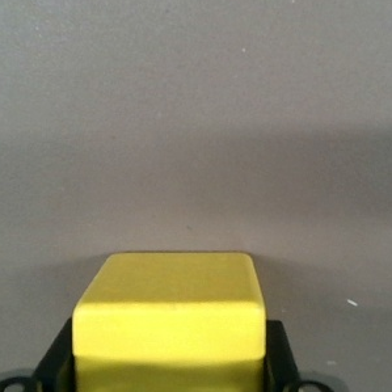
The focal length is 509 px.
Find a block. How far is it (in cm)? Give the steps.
Location: (169, 339)
Endpoints: (75, 364), (264, 364)
Size in pixels = 264 - 75 = 189 px
True size ≈ 5.0 cm
Depth = focal length · true size / size in pixels = 509 · 5.0 / 189 = 13.5 cm
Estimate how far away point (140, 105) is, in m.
0.166
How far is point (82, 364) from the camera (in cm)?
13.3
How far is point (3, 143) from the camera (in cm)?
16.9
